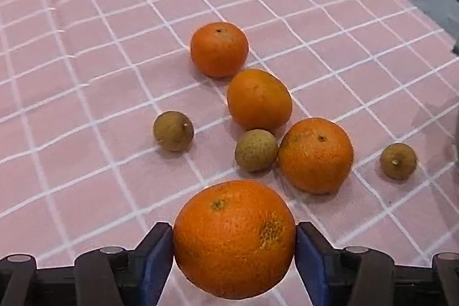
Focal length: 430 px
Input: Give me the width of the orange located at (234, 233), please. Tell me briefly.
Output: About 4.0 cm across.
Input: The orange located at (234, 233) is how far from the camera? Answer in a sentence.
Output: It's 12.9 cm away.
